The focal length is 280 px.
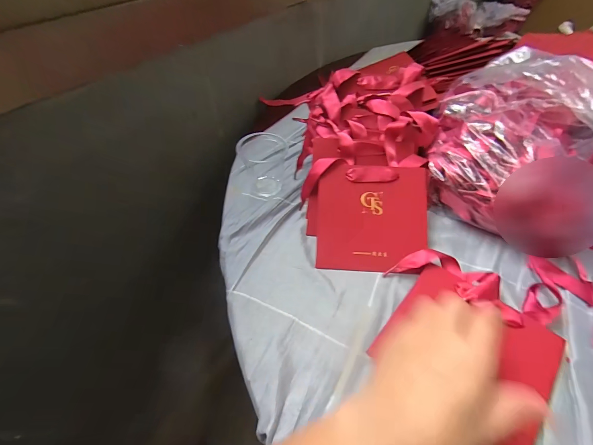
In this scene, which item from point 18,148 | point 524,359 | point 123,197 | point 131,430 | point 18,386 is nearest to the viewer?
point 524,359

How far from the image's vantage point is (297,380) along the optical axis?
268 mm

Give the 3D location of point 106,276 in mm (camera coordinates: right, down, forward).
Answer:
(-407, 115, 598)

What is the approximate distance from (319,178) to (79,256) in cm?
46.3

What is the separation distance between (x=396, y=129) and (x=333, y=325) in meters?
0.259

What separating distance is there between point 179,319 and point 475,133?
871 mm

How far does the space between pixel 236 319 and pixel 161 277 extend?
556mm

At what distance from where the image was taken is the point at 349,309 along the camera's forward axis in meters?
0.317

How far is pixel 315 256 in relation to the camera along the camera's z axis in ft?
1.182

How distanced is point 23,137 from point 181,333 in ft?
2.207

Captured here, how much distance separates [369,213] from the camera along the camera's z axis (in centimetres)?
36.5

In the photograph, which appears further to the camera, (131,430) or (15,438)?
(131,430)

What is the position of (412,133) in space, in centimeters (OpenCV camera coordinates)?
(16.3, -12.5, 39.3)

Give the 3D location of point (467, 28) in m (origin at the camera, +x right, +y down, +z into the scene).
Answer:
(0.794, -0.904, 1.298)

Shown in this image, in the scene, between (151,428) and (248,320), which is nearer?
(248,320)

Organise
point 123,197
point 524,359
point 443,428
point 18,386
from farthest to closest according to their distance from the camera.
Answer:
1. point 123,197
2. point 18,386
3. point 524,359
4. point 443,428

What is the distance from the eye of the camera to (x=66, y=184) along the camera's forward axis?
0.453m

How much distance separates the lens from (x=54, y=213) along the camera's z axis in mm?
428

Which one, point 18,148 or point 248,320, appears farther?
point 18,148

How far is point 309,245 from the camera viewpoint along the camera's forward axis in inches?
14.73

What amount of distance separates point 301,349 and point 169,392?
29.54 inches

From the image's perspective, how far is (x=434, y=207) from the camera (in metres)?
0.405

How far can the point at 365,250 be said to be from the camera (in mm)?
356
